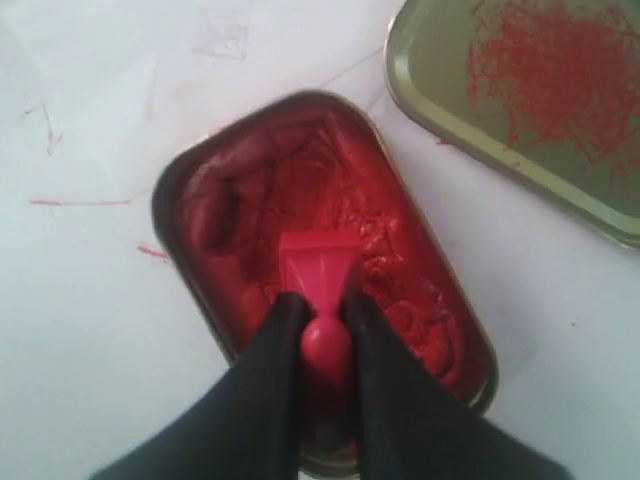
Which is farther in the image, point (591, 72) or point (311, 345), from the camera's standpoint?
point (591, 72)

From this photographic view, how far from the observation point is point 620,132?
180 mm

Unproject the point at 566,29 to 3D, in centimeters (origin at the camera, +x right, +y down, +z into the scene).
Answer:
(8.9, -6.8, 17.9)

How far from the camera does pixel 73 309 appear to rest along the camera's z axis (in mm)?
191

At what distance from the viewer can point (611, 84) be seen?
0.587 feet

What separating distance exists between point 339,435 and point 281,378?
0.028 m

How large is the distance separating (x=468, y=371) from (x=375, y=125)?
0.315 ft

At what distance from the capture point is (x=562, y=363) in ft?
0.615

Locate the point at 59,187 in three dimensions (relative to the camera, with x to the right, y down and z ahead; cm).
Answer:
(-9.8, -1.1, 18.8)

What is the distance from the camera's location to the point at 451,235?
0.608 feet

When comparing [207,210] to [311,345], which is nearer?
[311,345]

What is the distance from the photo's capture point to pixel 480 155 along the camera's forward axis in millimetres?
181

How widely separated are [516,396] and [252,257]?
4.43 inches

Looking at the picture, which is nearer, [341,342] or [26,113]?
[341,342]

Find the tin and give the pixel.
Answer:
(172, 191)

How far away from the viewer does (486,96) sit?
18.1 centimetres

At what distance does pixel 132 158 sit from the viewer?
7.38 inches

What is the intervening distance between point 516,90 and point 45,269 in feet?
0.618
